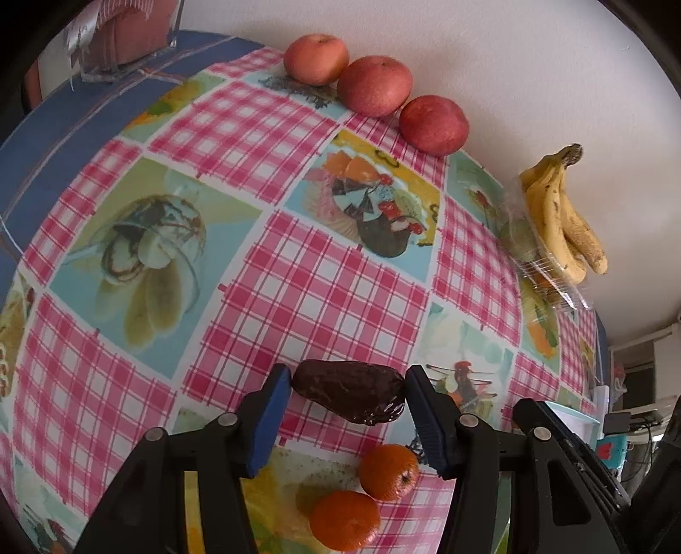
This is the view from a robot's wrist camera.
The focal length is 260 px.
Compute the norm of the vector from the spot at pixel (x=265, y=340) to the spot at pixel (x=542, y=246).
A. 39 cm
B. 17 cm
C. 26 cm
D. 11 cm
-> C. 26 cm
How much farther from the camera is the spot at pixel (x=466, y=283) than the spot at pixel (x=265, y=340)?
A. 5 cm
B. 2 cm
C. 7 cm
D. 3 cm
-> C. 7 cm
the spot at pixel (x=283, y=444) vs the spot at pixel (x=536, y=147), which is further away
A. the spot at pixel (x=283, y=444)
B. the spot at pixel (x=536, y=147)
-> B. the spot at pixel (x=536, y=147)
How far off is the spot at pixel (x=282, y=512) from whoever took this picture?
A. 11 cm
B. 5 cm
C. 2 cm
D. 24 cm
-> A. 11 cm
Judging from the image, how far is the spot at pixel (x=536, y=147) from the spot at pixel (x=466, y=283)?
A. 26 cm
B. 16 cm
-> A. 26 cm
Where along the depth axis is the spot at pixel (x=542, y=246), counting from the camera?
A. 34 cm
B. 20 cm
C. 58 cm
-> B. 20 cm
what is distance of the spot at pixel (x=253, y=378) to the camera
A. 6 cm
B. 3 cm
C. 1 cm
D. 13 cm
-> D. 13 cm
